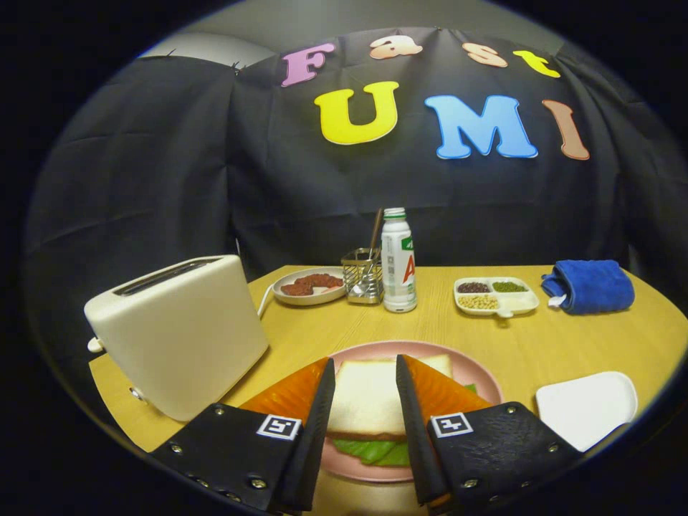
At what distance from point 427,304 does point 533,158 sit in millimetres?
675

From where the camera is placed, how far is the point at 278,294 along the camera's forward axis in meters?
0.48

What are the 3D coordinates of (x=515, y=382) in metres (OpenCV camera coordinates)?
(0.190, 0.161, 0.174)

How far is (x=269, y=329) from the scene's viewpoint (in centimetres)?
38.3

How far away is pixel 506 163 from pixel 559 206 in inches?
9.91

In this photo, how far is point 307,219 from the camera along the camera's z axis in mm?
808

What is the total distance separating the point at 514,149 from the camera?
0.53 metres

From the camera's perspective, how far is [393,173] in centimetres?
68.7

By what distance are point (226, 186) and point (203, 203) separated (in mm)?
144

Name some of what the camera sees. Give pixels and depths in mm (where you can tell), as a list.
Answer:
- white tray (586, 408)
- pink plate (486, 380): 166 mm
- yellow table (547, 337): 228 mm
- blue cloth (589, 287)
- bottle (398, 261): 377 mm
- toaster (181, 332): 176 mm

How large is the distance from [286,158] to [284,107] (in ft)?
0.95

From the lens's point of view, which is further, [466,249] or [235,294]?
[466,249]

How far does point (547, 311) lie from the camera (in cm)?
28.9

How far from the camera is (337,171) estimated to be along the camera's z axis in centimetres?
74.0

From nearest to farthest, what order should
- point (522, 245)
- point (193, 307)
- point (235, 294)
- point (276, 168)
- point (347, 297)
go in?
point (193, 307) → point (235, 294) → point (347, 297) → point (522, 245) → point (276, 168)

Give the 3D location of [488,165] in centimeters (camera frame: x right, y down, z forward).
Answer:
(44.1, -34.4, 58.1)

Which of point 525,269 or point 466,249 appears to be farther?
point 466,249

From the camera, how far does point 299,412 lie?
0.07 meters
